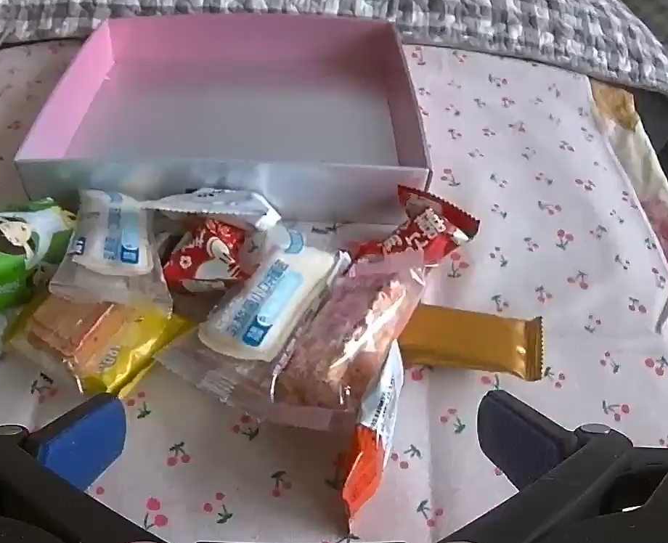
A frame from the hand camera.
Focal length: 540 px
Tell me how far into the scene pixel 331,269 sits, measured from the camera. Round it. About 11 in
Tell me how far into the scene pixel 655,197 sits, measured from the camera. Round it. About 14 in
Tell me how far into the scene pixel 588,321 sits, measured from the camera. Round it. About 11 in
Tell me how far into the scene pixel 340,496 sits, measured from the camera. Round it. About 9 in
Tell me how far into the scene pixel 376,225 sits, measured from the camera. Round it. About 13 in
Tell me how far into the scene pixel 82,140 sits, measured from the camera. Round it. About 14 in
